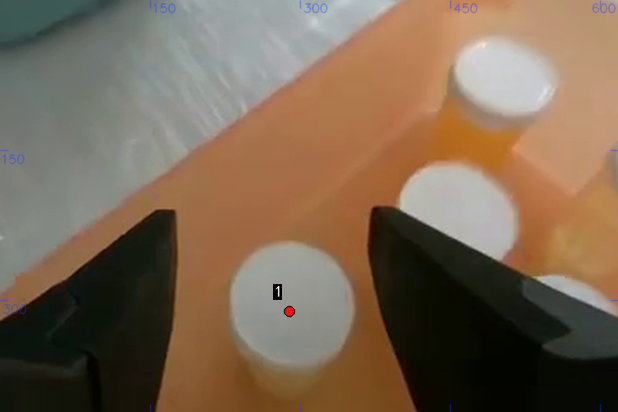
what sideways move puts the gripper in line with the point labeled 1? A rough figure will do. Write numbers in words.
Two millimetres to the right.
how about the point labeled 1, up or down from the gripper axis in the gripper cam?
Down.
